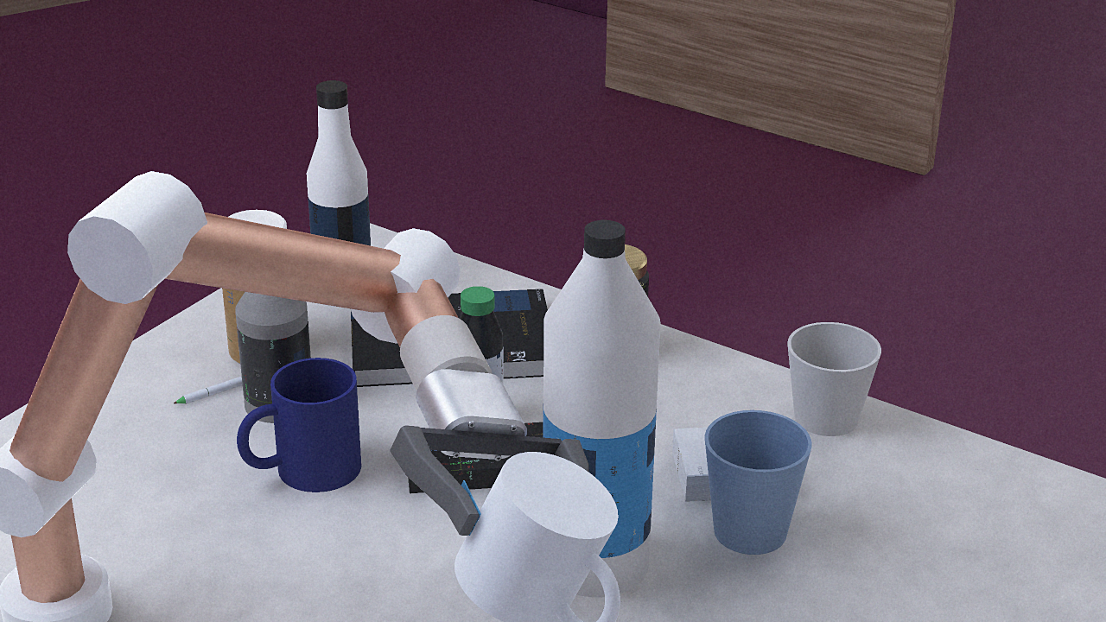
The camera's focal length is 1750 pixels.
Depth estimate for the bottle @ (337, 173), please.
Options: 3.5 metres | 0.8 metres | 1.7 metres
1.7 metres
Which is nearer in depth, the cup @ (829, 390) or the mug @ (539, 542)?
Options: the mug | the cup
the mug
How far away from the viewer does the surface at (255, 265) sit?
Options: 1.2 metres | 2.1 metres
1.2 metres
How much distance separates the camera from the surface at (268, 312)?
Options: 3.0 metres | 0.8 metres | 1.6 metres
1.6 metres
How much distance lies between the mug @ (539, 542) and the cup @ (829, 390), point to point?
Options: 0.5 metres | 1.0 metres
0.5 metres
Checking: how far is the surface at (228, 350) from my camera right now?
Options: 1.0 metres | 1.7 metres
1.7 metres
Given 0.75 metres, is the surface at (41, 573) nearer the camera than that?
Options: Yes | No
No
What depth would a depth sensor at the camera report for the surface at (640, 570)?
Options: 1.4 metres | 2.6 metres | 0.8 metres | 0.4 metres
1.4 metres
